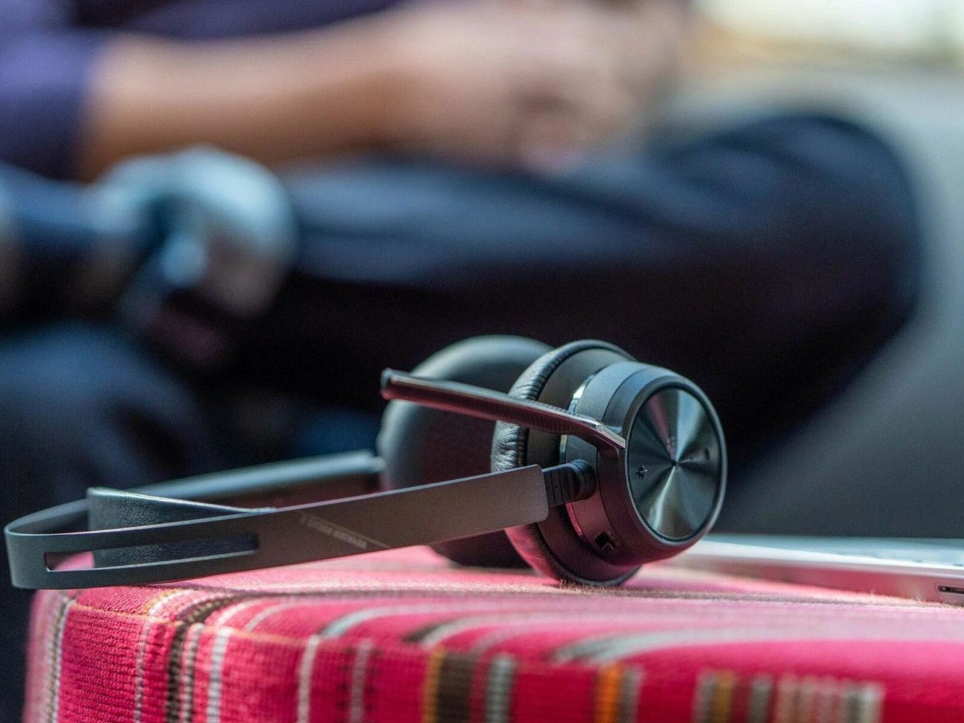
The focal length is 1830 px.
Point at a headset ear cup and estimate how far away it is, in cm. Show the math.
Pixel: (541, 451)
Edges: (552, 350), (557, 578)
Size in pixels = √((557 - 552)² + (578 - 350)²) = 228 px
True size ≈ 5.9 cm
Distance from the camera = focal length · true size / size in pixels = 1830 · 5.9 / 228 = 47.4 cm
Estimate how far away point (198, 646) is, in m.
0.416
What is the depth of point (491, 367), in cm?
53.3
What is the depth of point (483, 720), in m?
0.383
